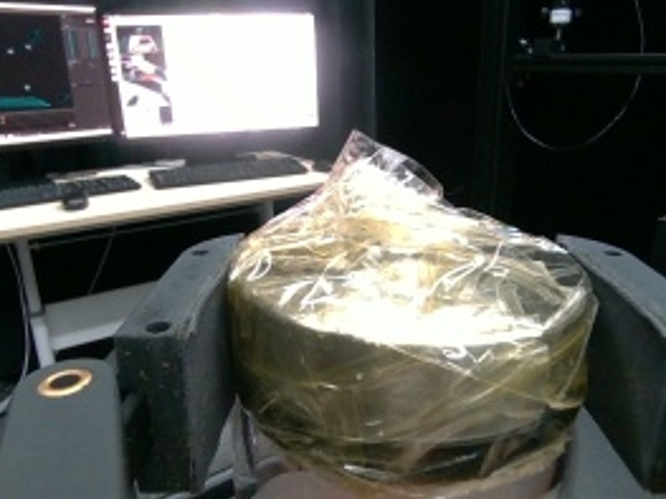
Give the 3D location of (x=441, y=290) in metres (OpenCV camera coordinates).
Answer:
(0.016, 0.006, 0.081)

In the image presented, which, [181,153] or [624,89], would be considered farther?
[181,153]

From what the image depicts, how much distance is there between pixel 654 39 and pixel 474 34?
1.228 ft

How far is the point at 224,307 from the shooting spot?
8.8 cm

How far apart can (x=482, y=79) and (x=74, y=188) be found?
3.178 ft

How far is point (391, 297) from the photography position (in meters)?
0.079

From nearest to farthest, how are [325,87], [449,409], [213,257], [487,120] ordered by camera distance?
[449,409]
[213,257]
[487,120]
[325,87]

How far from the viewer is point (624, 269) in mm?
88

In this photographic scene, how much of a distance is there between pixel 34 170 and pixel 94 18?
429mm

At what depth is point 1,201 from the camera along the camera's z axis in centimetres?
120.2

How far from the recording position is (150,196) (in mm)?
1296

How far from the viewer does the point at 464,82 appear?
1299 mm

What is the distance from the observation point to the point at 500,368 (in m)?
0.070

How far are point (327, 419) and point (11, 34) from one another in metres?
1.579

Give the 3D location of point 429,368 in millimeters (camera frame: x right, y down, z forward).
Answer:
(12, 15, 69)

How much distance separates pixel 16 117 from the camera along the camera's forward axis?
1.367 metres

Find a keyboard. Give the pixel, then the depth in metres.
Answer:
(39, 193), 1.249 metres

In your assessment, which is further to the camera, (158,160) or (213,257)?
(158,160)
